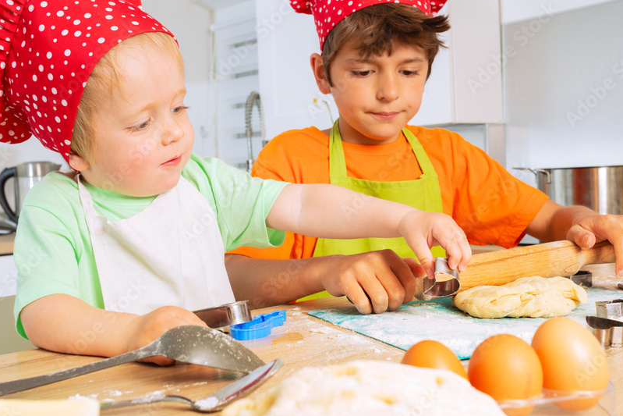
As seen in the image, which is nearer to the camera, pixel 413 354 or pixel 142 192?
pixel 413 354

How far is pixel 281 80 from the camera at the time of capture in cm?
277

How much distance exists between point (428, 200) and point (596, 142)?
1.23 m

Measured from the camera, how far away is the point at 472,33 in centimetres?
234

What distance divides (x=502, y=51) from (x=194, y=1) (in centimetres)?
187

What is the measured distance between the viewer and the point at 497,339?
446 millimetres

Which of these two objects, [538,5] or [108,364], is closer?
[108,364]

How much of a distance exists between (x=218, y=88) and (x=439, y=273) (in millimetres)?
2984

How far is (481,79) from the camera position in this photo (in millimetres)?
2398

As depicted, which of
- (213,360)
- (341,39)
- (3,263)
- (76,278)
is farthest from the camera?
(3,263)

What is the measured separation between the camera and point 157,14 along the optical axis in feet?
10.6

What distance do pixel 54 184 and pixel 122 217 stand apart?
0.11 meters

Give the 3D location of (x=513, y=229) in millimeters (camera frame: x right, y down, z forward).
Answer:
(467, 50, 1342)

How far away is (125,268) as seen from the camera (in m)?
0.89

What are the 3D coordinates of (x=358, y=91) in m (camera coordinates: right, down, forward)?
(0.10, -0.24, 1.17)

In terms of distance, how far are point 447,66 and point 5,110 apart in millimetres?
1757

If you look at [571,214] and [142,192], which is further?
[571,214]

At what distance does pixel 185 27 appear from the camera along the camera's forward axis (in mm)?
3395

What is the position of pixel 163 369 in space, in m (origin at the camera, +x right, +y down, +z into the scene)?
(-0.15, 0.17, 0.59)

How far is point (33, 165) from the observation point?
2382 mm

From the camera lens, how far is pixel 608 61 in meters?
2.17

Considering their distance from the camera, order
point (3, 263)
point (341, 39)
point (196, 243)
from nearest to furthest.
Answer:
point (196, 243) < point (341, 39) < point (3, 263)

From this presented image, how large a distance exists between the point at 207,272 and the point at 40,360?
13.8 inches
